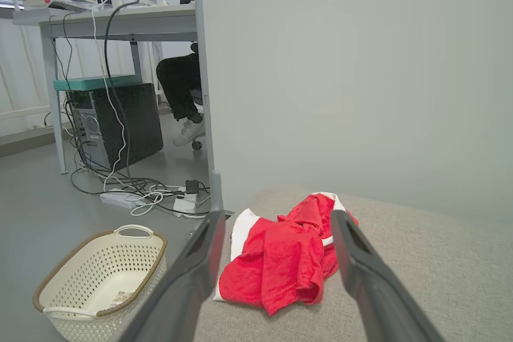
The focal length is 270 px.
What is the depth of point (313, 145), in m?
0.84
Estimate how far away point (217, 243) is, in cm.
9.1
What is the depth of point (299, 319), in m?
0.28
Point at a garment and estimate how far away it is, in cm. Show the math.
Position in the image: (176, 68)
Edges: (175, 57), (187, 116)
Size in the image = √((187 - 175)² + (116 - 57)²) = 60 px
True size ≈ 39.2 cm
Distance from the camera = focal length × true size / size in the image = 270 × 39.2 / 60 = 176.4 cm
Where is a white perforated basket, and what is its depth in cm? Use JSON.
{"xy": [113, 265], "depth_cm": 84.8}
